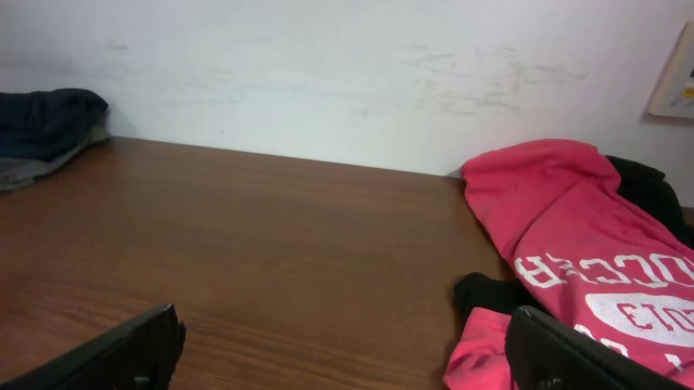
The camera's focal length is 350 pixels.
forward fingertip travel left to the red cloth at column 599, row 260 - 0.241 meters
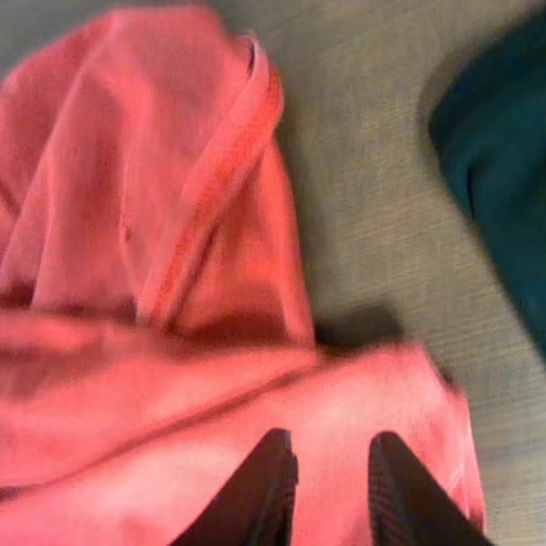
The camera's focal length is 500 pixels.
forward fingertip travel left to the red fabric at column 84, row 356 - 0.089 meters
